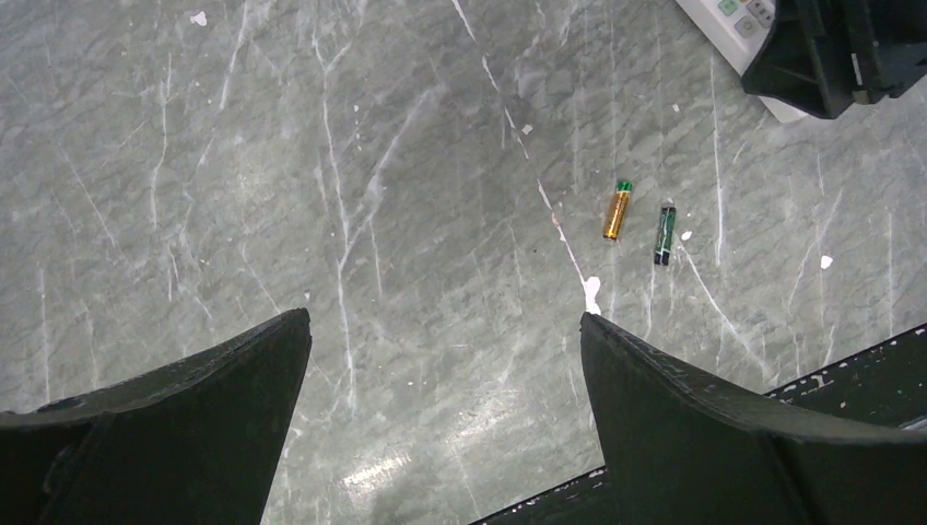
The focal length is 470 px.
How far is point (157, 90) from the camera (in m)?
0.353
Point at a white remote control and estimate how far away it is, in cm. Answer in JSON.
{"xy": [744, 27], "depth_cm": 30.8}
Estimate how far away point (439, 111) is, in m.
0.350
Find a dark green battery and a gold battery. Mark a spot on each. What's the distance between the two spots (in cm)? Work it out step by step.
Dark green battery: at (667, 210), depth: about 34.3 cm
Gold battery: at (622, 190), depth: about 34.2 cm
Difference in the image plane: about 3.6 cm
Depth difference = 34.3 - 34.2 = 0.1 cm
Total distance = sqrt(difference in the image plane^2 + depth difference^2) = sqrt(3.6^2 + 0.1^2) = 3.6 cm
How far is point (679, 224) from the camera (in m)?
0.350
